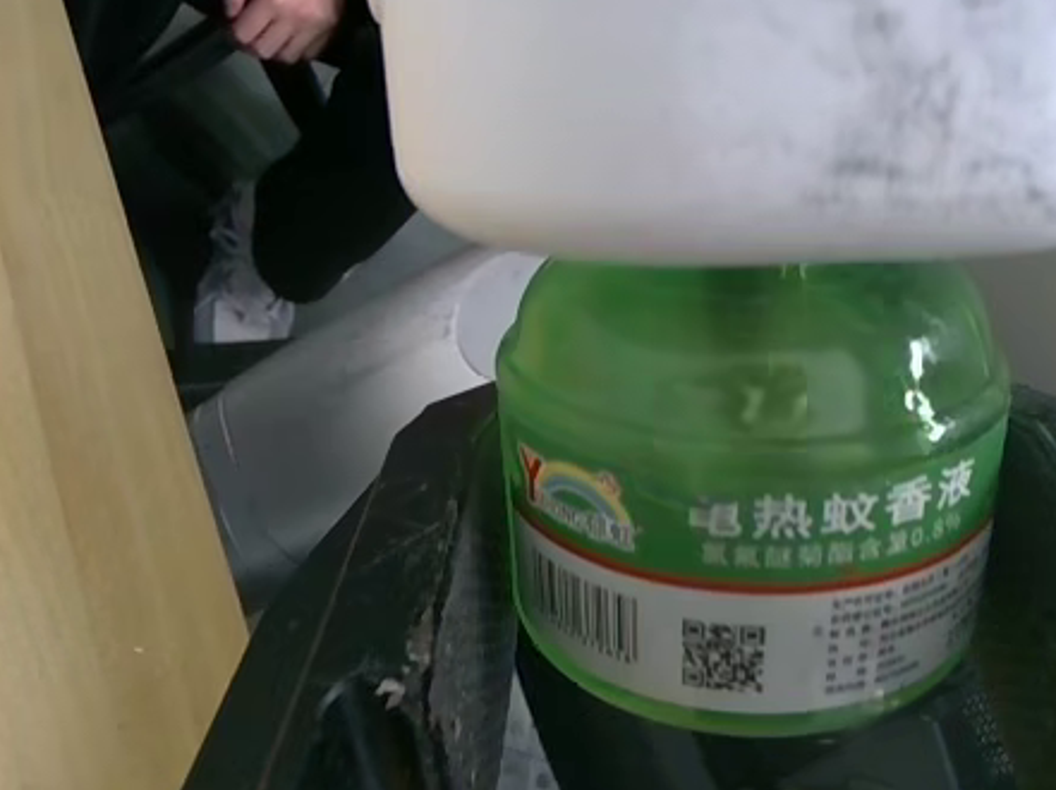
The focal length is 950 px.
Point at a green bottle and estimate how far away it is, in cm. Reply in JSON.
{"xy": [753, 456], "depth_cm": 6.3}
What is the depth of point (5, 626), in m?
0.196
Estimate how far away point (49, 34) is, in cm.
29.2
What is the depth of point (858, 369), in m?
0.065
